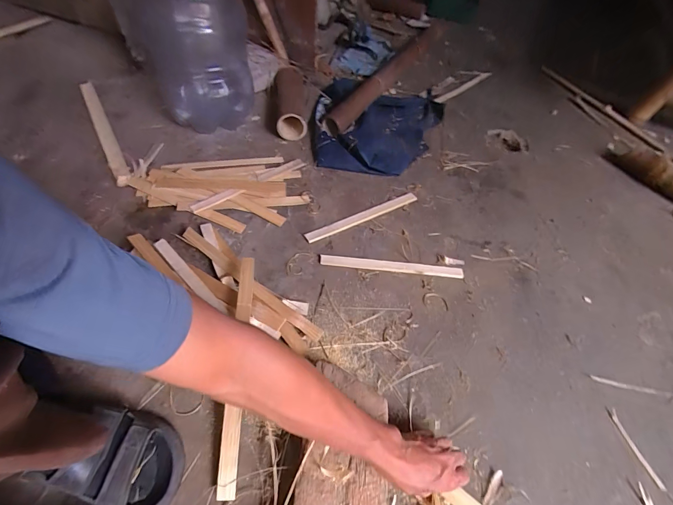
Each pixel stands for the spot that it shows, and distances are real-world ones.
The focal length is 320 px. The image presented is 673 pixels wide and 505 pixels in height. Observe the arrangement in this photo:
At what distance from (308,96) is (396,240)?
631mm

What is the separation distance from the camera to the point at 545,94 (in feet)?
3.625

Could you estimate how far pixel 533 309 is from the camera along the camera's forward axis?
657 mm

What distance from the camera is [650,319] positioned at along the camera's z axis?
66.8 cm

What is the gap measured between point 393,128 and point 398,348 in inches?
25.75

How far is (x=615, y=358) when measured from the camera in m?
0.601

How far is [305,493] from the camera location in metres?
0.410

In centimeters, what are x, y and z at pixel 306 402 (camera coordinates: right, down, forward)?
(-3.0, 14.7, 31.7)

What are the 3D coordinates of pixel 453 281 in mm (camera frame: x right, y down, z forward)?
(244, 60, 674)

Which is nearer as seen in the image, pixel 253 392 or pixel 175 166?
pixel 253 392

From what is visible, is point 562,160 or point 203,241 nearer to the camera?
point 203,241

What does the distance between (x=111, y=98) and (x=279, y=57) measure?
1.888 feet

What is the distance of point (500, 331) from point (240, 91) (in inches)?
38.99

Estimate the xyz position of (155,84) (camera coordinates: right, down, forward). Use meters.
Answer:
(-0.546, -0.507, 0.974)

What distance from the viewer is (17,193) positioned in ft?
0.584

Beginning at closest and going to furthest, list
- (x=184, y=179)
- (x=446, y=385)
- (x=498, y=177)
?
(x=446, y=385) < (x=184, y=179) < (x=498, y=177)

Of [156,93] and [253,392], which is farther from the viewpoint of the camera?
[156,93]

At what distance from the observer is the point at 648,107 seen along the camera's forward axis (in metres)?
1.016

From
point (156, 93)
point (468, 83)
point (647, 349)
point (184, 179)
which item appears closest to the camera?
point (647, 349)

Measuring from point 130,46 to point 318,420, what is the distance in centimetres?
124.1

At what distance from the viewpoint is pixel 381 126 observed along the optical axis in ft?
3.074

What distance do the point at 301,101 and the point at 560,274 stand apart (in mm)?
858

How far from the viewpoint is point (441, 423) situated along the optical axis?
1.693 feet
